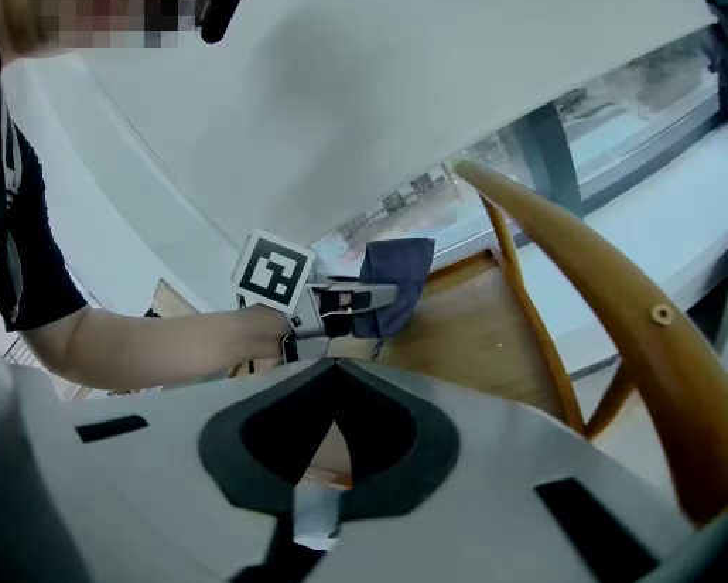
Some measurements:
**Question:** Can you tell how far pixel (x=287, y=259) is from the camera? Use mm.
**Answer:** 190 millimetres.

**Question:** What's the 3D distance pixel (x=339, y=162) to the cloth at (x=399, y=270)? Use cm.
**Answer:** 30.4 centimetres.

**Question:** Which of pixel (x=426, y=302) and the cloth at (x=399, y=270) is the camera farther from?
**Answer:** Pixel (x=426, y=302).

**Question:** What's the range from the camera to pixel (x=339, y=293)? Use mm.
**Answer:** 231 millimetres.

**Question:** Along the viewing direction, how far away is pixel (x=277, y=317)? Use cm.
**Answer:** 20.8 centimetres.

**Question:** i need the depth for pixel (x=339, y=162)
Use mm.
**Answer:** 410 millimetres.

